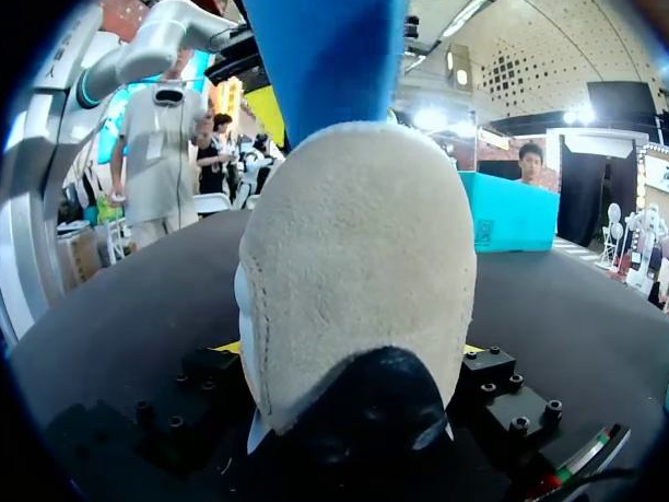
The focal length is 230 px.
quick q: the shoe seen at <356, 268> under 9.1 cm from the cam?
yes
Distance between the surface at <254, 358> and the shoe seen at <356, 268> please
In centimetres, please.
4 cm
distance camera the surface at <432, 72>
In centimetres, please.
453 cm
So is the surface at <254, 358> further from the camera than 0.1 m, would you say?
no
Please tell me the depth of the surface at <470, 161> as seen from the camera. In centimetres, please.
487 cm
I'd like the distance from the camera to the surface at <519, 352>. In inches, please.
5 in
